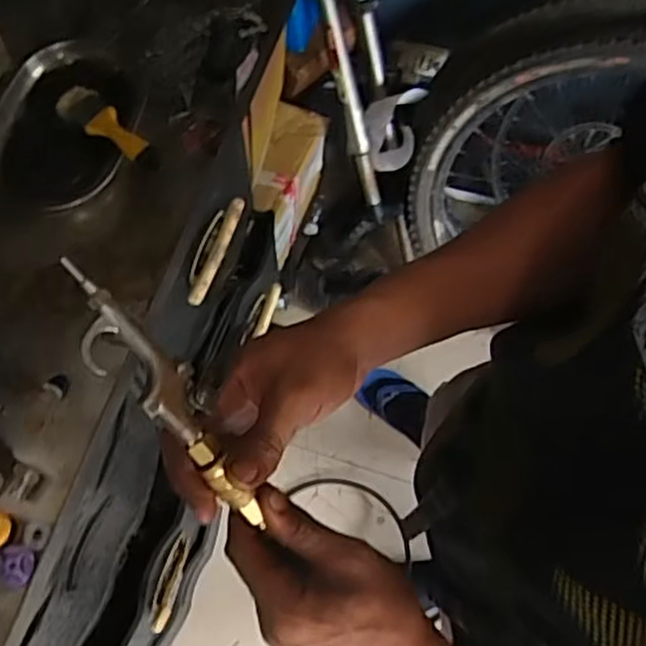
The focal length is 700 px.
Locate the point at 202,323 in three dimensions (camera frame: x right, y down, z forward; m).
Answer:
(-0.156, 0.000, 0.889)

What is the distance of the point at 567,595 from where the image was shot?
35.2 centimetres

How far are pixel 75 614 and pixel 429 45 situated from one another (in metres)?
1.240

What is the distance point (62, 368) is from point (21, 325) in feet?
0.213

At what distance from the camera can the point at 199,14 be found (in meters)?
0.785

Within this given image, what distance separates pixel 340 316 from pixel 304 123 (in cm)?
89.0

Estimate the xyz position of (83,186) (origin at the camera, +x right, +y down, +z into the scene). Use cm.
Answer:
(-24.3, -13.8, 69.8)

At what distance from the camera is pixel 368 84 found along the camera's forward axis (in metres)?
1.416

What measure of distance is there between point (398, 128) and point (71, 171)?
839mm

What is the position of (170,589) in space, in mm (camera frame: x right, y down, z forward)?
(-194, 338, 868)

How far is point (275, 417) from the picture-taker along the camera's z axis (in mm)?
383

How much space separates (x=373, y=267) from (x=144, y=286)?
0.948 metres

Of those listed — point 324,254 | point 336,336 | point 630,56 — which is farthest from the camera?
point 324,254

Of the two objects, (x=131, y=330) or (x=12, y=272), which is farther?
(x=12, y=272)

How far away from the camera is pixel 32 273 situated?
2.168 ft

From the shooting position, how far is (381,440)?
56.84 inches

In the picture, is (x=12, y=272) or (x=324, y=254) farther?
(x=324, y=254)

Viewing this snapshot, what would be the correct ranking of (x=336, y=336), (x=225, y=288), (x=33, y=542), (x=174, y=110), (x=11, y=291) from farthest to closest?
(x=225, y=288), (x=174, y=110), (x=11, y=291), (x=33, y=542), (x=336, y=336)

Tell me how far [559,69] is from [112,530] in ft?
3.142

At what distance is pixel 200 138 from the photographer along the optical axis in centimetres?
73.3

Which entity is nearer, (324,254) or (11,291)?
(11,291)

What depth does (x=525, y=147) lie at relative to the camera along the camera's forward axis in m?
1.603

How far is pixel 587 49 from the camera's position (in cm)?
110.5
